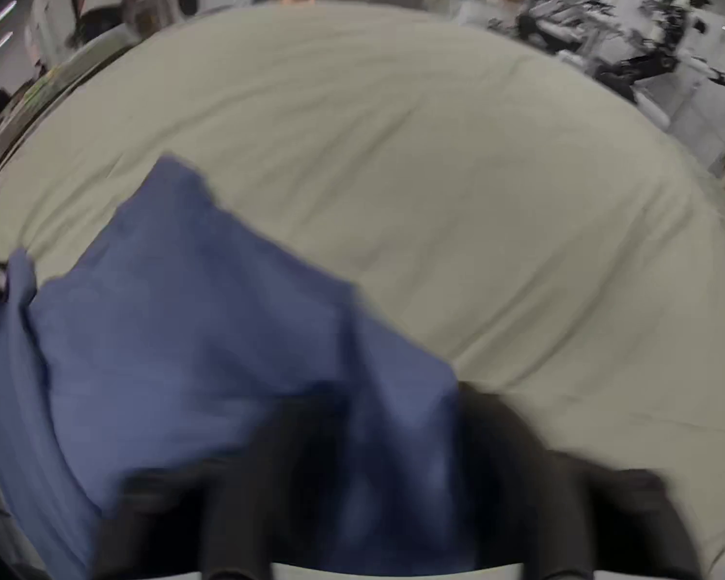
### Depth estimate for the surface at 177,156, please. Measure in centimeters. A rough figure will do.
About 16 cm

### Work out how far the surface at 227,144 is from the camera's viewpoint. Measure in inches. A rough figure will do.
About 6 in

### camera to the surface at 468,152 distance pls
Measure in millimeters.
About 164 mm

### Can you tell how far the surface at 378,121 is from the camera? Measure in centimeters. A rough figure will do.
About 17 cm

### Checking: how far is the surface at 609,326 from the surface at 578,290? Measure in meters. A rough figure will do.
About 0.03 m

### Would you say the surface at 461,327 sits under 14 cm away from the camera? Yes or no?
Yes

